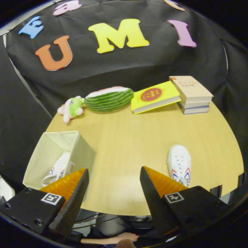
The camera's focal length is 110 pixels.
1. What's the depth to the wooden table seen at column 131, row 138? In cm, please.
49.8 centimetres.
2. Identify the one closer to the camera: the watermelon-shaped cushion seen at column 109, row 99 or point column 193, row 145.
Point column 193, row 145.
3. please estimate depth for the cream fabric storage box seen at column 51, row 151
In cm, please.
42.7 centimetres.
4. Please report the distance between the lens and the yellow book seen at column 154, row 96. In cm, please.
57.3 centimetres.
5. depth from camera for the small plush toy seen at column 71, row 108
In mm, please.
635 millimetres.
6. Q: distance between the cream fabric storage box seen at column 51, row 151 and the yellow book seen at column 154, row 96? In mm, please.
598 millimetres.
